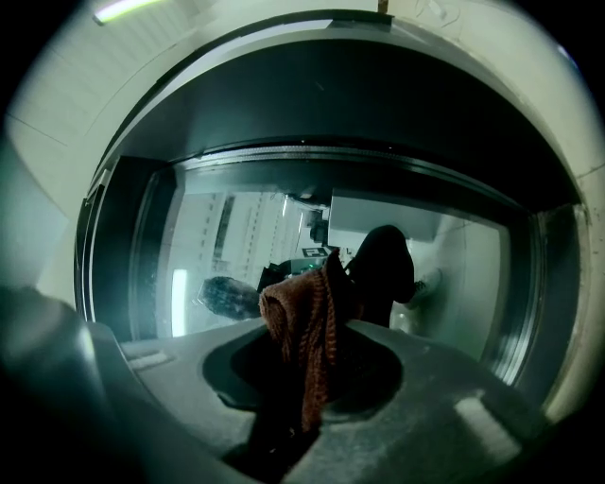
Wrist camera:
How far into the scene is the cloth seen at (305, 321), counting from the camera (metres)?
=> Maybe 0.081 m.
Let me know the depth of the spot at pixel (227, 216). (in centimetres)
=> Around 280.7 cm.
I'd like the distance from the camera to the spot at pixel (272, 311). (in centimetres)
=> I'd say 8.1 cm.
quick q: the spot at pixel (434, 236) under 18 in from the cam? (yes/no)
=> no
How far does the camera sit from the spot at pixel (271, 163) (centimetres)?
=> Depth: 17.1 cm.
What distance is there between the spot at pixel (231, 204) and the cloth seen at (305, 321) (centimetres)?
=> I'd say 331.6 cm.
